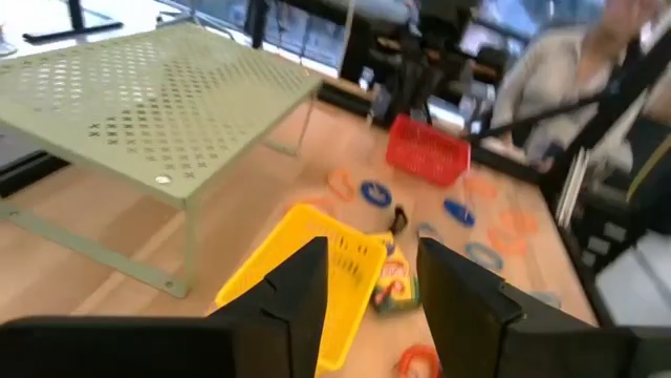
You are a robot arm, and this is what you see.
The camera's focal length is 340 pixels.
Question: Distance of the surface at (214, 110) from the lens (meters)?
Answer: 0.324 meters

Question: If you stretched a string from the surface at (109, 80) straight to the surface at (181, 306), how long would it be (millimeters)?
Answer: 217 millimeters

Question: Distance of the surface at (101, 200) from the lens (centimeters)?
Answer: 36.7 centimeters

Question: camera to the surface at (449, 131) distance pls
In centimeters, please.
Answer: 72.7 centimeters

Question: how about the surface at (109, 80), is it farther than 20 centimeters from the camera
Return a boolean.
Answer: true

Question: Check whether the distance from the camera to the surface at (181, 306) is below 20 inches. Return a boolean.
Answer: true

